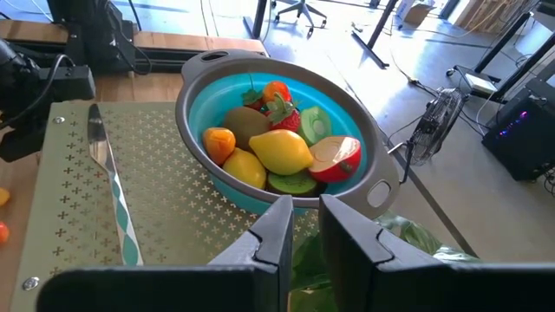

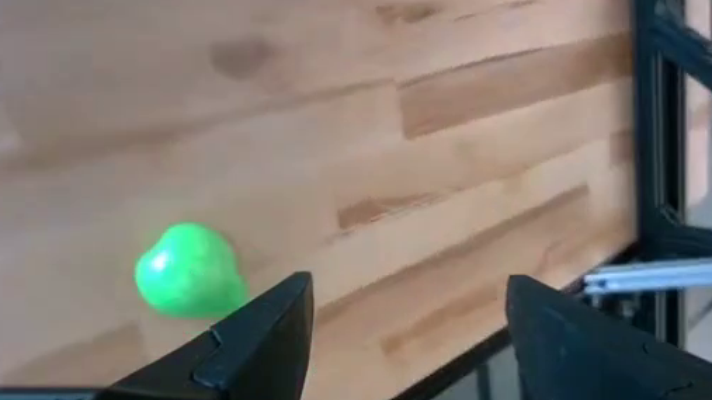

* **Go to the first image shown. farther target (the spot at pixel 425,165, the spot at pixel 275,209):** the spot at pixel 425,165
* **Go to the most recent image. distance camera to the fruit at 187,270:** 22 centimetres
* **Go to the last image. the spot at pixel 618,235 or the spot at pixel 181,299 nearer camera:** the spot at pixel 181,299
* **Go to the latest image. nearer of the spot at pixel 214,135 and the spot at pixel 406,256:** the spot at pixel 214,135
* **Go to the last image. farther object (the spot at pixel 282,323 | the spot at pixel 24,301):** the spot at pixel 24,301
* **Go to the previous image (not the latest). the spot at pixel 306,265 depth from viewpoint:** 23 centimetres
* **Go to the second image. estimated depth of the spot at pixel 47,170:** 21 centimetres
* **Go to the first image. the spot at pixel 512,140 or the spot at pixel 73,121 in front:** the spot at pixel 73,121
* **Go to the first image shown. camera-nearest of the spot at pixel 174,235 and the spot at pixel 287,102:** the spot at pixel 174,235
